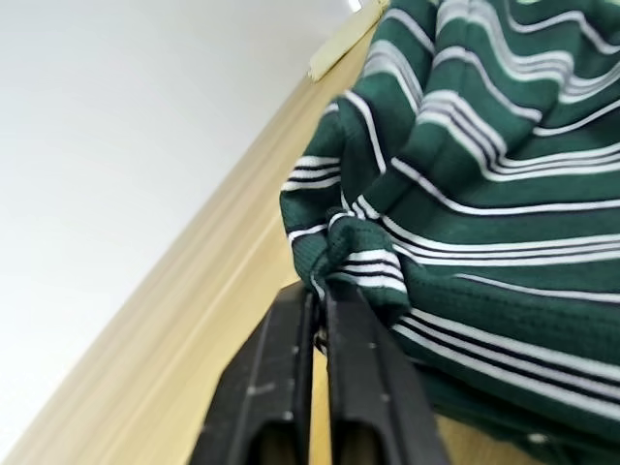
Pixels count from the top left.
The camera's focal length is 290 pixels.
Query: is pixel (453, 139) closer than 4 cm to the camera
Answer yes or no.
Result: No.
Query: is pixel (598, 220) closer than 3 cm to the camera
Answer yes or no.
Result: No.
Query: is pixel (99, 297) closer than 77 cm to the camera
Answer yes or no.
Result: Yes.
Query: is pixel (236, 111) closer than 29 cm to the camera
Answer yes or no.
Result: No.
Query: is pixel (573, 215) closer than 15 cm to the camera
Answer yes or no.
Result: Yes.
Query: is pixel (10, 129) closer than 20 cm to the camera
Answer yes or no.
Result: No.
